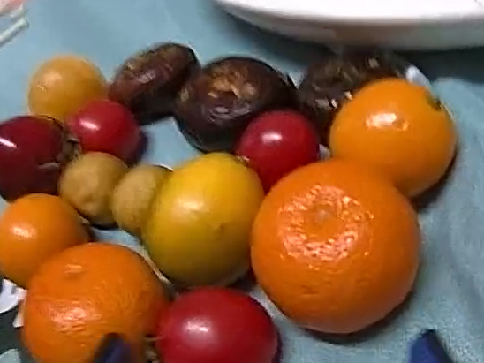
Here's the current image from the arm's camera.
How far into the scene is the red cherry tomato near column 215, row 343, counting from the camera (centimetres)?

Somewhere near 13.3 cm.

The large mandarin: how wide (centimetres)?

Best guess: 4.4 cm.

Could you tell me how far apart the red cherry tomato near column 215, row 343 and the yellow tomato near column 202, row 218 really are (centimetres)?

I get 3.7 cm.

